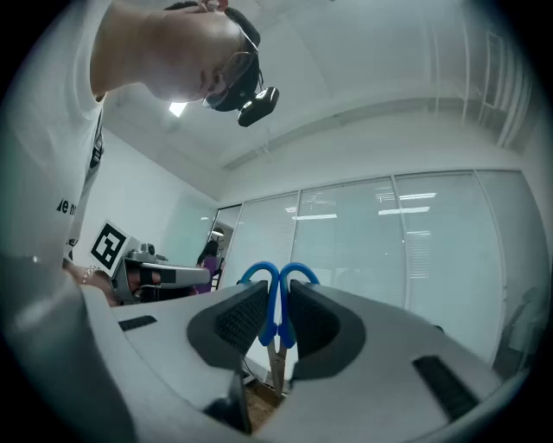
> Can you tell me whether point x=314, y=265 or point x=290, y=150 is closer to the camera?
Point x=314, y=265.
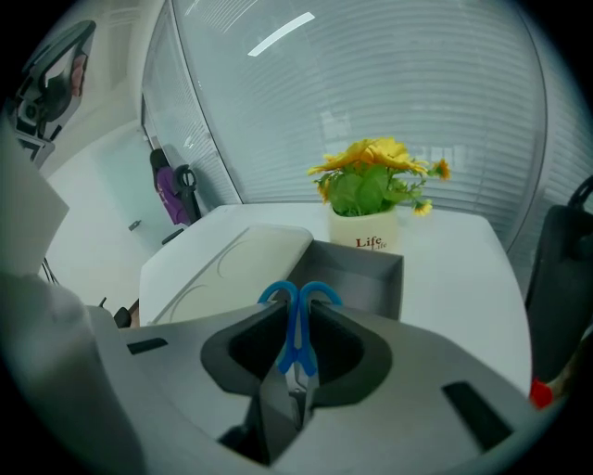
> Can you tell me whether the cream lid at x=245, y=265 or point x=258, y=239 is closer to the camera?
The cream lid at x=245, y=265.
